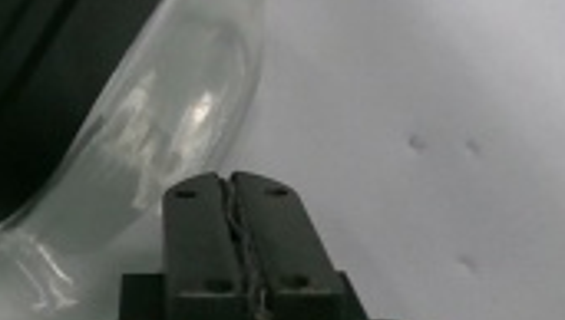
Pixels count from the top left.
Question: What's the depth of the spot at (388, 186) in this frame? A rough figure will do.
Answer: 13cm

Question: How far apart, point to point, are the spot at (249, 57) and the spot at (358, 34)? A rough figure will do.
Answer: 2cm

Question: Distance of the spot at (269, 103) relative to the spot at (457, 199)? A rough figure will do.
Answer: 4cm

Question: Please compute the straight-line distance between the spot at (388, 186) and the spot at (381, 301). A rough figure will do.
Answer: 2cm

